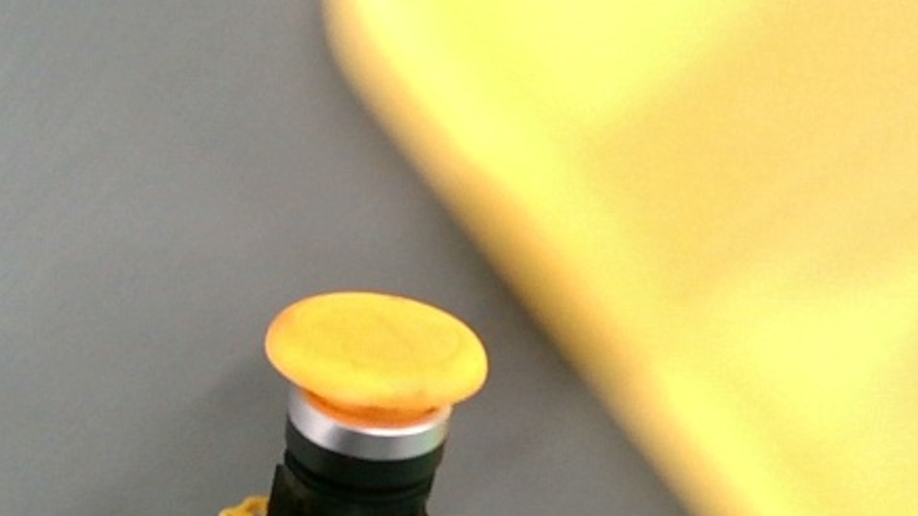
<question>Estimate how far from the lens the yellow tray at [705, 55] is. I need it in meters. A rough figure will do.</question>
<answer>0.23m</answer>
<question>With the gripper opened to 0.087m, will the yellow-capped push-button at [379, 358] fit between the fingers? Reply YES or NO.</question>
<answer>YES</answer>
